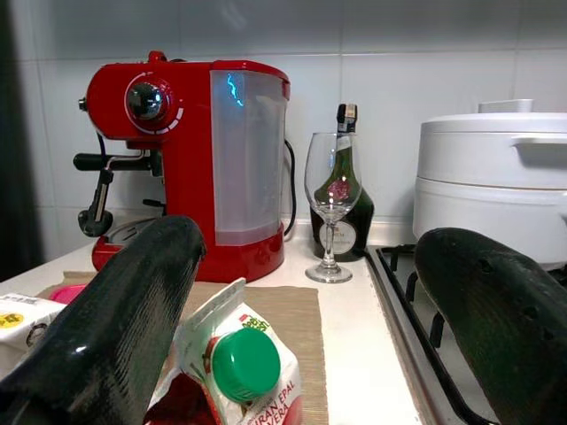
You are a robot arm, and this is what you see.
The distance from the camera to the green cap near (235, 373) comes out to 14.3cm.
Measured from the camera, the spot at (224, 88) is 41.9cm away.
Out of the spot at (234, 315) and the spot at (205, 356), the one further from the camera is the spot at (234, 315).
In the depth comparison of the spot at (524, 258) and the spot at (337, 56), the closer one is the spot at (524, 258).
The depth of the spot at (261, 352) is 15.8cm.
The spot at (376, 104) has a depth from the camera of 60.7cm.
